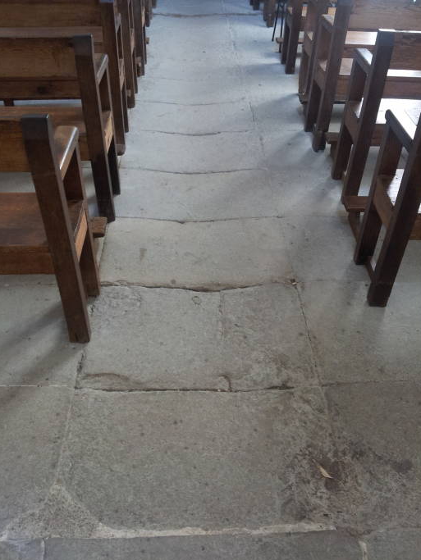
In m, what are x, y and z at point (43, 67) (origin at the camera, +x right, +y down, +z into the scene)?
(-0.70, -0.88, 2.05)

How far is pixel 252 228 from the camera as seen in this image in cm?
263

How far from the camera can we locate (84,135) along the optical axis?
7.78 feet

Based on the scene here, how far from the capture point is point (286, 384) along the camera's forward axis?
1813 mm

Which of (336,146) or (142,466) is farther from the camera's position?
(336,146)

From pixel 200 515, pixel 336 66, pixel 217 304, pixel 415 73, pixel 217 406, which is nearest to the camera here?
pixel 200 515

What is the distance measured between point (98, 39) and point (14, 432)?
219cm

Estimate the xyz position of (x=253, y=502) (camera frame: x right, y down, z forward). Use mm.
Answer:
(126, 657, 1454)

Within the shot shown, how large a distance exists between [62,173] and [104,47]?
5.18 ft

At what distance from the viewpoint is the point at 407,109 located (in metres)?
2.55

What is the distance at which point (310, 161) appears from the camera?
3.32 meters

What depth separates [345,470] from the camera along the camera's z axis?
1543 mm

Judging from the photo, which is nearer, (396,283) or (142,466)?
(142,466)

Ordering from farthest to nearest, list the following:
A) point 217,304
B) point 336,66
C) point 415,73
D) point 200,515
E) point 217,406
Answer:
point 336,66 → point 415,73 → point 217,304 → point 217,406 → point 200,515

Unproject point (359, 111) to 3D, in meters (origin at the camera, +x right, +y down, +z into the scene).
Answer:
(0.82, -0.94, 2.73)

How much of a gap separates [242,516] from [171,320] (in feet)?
2.81

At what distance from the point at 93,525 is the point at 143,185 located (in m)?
2.05

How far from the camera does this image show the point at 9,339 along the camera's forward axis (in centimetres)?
195

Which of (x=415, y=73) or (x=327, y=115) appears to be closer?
(x=415, y=73)

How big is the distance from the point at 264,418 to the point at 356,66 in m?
2.02

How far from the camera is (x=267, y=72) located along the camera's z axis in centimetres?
483

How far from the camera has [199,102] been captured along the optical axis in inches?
164

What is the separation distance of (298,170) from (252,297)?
136 centimetres
